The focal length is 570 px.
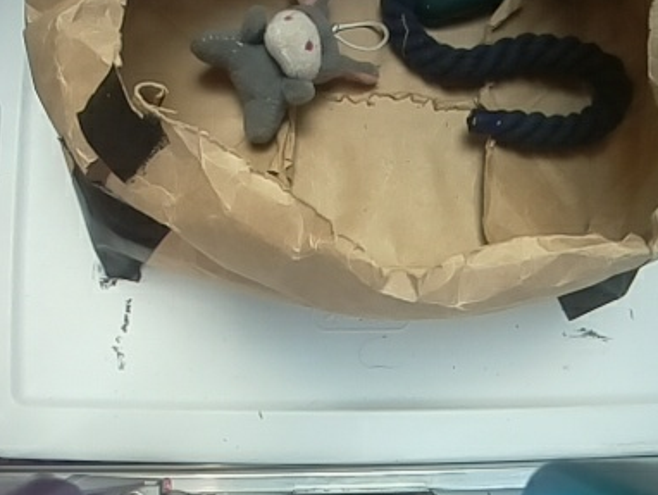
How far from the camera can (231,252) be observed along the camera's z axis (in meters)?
0.183

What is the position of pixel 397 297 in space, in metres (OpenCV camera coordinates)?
(0.019, 0.014, 0.160)

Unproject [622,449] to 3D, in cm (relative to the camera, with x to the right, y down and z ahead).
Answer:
(14.9, 10.0, 28.1)

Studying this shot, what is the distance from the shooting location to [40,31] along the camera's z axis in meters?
0.198

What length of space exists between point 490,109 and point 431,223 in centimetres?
6.3

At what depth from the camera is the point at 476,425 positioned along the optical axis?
0.918 feet

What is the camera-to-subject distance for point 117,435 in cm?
26.9

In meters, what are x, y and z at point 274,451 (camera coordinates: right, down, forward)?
(-0.026, 0.100, 0.272)

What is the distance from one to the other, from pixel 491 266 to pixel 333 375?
135 mm

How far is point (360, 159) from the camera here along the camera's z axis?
307mm

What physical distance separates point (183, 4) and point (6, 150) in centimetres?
12.5

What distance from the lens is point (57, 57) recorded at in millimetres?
187

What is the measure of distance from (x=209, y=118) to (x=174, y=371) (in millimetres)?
133

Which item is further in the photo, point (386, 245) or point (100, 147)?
point (386, 245)

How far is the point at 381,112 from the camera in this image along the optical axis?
1.026 feet

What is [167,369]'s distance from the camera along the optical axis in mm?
278

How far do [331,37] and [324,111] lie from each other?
3.8 centimetres

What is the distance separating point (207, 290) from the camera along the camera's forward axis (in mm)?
287

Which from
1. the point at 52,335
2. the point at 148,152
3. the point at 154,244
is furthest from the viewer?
the point at 52,335

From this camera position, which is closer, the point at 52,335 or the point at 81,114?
the point at 81,114

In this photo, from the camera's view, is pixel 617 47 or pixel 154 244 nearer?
pixel 154 244

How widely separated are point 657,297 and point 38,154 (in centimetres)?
33.6

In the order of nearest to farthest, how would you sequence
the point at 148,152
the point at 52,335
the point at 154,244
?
the point at 148,152
the point at 154,244
the point at 52,335
